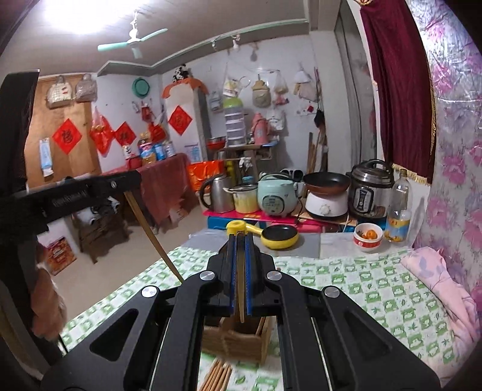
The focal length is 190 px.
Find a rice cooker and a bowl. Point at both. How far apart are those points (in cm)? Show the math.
Rice cooker: pixel (276, 190), depth ≈ 90.9 cm
Bowl: pixel (365, 244), depth ≈ 52.6 cm
Offset in the image plane ≈ 32.3 cm
Depth offset = 90.9 − 52.6 = 38.3 cm
Straight-line distance = √(offset in the image plane² + depth offset²) = √(32.3² + 38.3²) = 50.1 cm
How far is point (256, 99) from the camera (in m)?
2.188
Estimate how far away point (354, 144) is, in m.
1.839
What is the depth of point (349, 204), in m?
0.821
